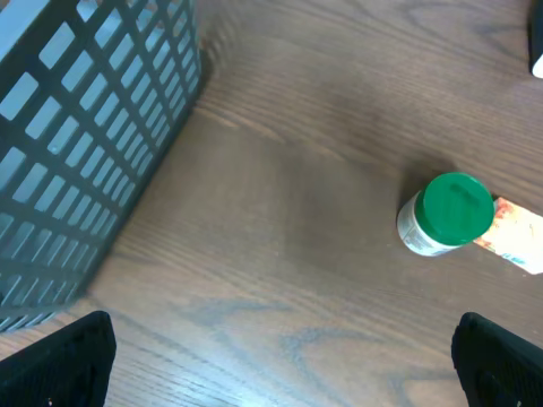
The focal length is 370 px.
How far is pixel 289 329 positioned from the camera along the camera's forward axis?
37.9cm

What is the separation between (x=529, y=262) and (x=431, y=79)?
24.9cm

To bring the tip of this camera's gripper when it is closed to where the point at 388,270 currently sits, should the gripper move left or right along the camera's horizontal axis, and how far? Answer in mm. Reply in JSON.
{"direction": "right", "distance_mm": 125}

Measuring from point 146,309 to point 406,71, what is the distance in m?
0.424

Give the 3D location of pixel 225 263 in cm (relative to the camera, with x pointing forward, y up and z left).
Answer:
(40.0, -6.6, 4.9)

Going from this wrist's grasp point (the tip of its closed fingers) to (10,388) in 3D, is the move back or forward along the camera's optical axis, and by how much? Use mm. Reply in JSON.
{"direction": "back", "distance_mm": 29}

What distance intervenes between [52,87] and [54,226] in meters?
0.109

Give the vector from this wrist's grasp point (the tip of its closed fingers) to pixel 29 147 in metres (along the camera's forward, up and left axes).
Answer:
(0.120, 0.066, 0.141)

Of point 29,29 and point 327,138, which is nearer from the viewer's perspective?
point 29,29

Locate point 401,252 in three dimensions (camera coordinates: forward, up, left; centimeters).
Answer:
(40.1, -5.4, -14.3)

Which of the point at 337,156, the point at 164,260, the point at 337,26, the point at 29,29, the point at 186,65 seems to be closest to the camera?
the point at 29,29

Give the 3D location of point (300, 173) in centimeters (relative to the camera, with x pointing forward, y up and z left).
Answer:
(42.9, 3.5, -3.4)

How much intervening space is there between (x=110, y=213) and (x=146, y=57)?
0.150 m

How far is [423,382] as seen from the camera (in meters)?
0.362

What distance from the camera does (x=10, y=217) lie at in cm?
22.8

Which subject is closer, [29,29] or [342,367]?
[29,29]

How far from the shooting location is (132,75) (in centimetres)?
28.5

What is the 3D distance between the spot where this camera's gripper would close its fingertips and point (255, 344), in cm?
30.2

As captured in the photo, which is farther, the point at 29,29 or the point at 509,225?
the point at 509,225

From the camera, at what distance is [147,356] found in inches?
14.71

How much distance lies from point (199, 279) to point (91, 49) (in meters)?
0.246

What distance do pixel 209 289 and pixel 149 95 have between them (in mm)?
203

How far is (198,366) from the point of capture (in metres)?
0.370

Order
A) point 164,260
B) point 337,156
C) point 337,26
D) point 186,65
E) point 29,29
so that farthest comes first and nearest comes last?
point 337,26 > point 337,156 > point 164,260 > point 186,65 > point 29,29

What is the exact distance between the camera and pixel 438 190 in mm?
333

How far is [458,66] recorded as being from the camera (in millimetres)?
471

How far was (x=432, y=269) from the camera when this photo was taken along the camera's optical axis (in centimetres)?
39.5
